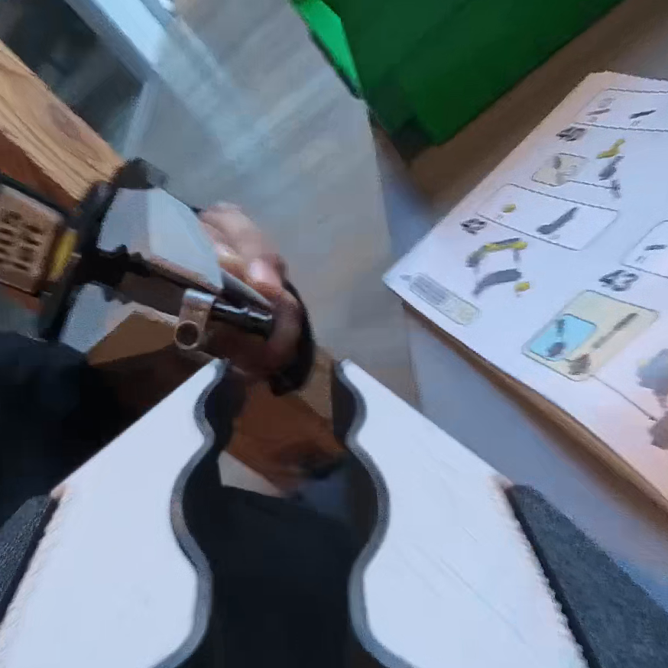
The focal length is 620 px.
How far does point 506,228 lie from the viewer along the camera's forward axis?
27.0 cm

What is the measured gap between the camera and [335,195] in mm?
1849

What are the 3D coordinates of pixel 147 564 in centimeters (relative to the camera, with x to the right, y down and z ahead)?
(-2.5, 3.1, 7.6)

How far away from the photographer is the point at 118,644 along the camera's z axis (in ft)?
0.212

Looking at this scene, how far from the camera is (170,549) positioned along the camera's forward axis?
0.259ft

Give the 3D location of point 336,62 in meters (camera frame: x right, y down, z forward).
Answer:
(-0.001, -0.142, 0.365)

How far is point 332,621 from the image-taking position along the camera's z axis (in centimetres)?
21.3

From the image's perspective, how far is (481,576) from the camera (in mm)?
78

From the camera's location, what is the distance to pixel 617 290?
20.4 centimetres

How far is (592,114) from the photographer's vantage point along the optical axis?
285mm

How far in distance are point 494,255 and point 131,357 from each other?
15.2 cm

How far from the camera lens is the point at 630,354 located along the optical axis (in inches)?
7.10

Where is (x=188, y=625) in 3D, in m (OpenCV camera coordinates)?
(-0.017, 0.035, 0.067)
